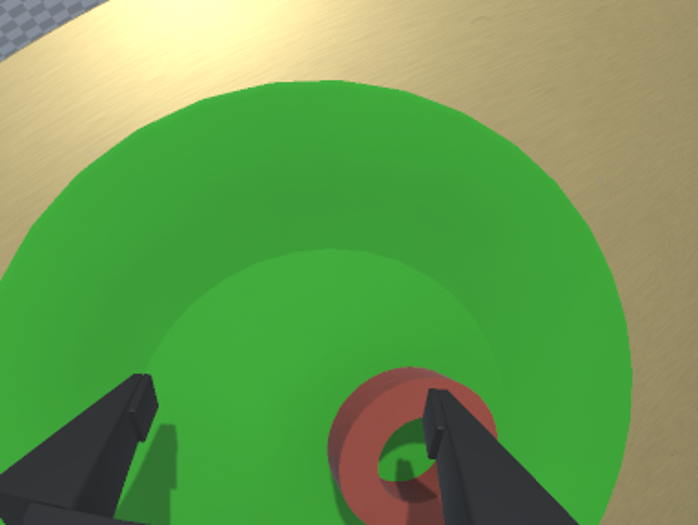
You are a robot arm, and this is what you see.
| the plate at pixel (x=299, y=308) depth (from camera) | 16.7 centimetres |
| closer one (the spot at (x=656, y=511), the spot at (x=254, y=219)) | the spot at (x=254, y=219) |
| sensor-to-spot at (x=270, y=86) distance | 14.4 centimetres |
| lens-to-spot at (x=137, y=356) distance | 15.2 centimetres |
